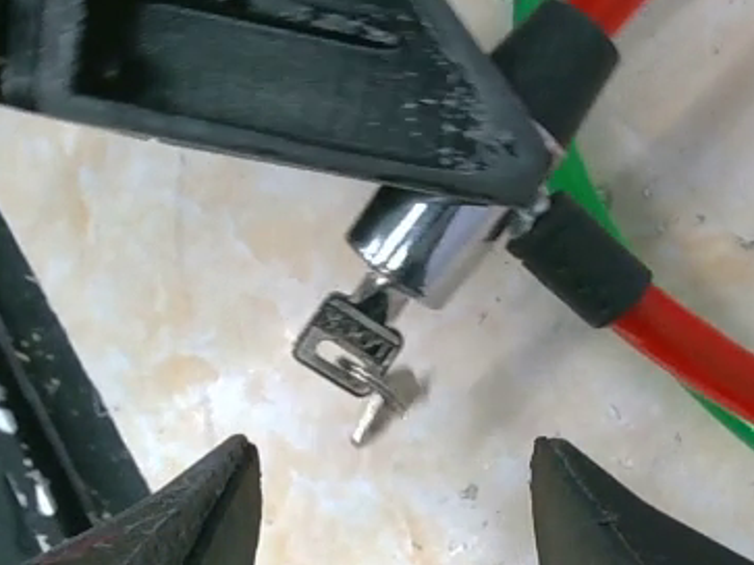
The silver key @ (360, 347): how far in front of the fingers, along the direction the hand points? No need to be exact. Measured along the approach axis, the fingertips are short of the silver key @ (360, 347) by 2 cm.
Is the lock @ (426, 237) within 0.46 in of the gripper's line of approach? nope
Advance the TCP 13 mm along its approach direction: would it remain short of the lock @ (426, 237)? yep
